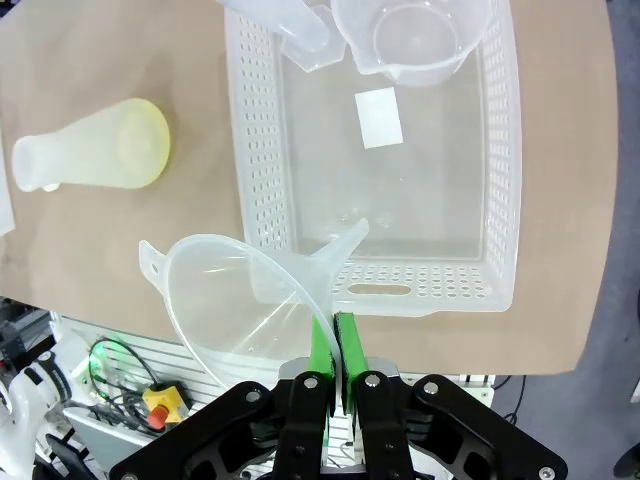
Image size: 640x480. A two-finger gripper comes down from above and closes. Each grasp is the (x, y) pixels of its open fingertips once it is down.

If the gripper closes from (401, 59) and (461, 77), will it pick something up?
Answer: No

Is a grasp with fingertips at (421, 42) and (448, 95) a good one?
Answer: Yes

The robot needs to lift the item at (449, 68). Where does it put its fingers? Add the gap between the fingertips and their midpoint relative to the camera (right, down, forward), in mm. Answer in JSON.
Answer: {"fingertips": [[429, 53], [436, 82]], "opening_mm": 25, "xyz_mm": [90, -145, 257]}

